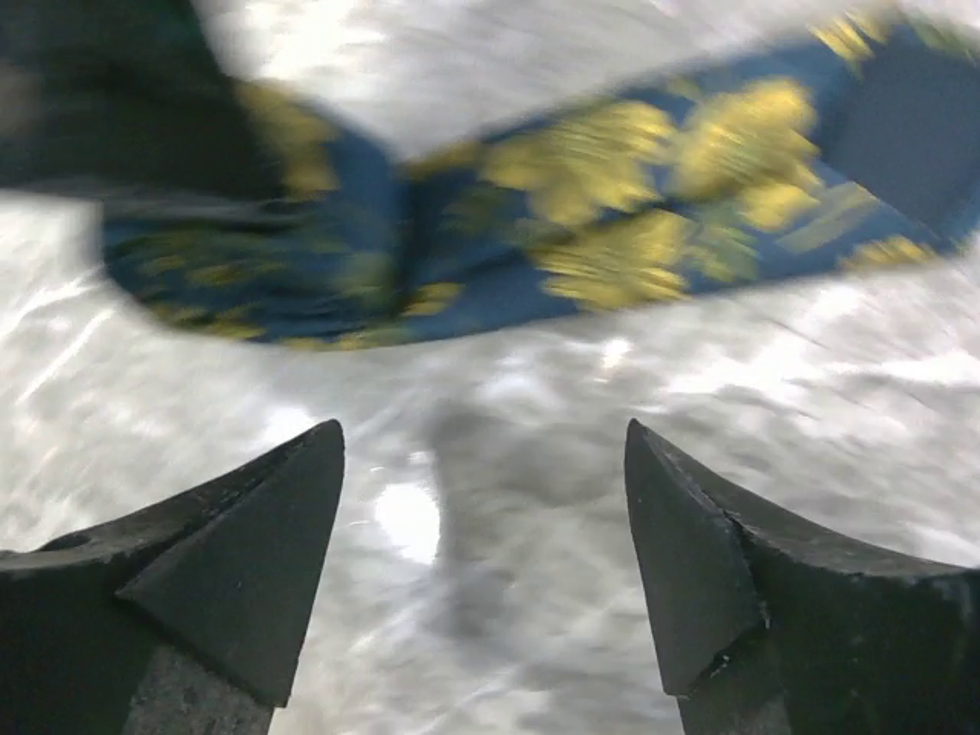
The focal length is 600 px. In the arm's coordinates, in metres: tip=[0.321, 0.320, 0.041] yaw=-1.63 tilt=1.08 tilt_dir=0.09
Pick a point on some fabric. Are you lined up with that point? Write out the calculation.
Fabric: at (804, 156)
Spot straight below the gripper: (510, 444)
Error right in the picture ≈ 0.084 m
Error up in the picture ≈ 0.075 m
Picture right, in the arm's axes = (cos(yaw), sin(yaw)) = (cos(-1.63), sin(-1.63)) = (-0.059, -0.998)
Picture up, in the arm's axes = (-sin(yaw), cos(yaw)) = (0.998, -0.059)
Move = error right × picture right + error up × picture up = 0.084 × (-0.059, -0.998) + 0.075 × (0.998, -0.059) = (0.070, -0.088) m
Goal = tip + move = (0.321, 0.320) + (0.070, -0.088) = (0.391, 0.232) m
Length of the move = √(0.070² + (-0.088)²) = 0.112 m
Lined up (within 0.02 m)? 0.112 ≥ 0.02, so no
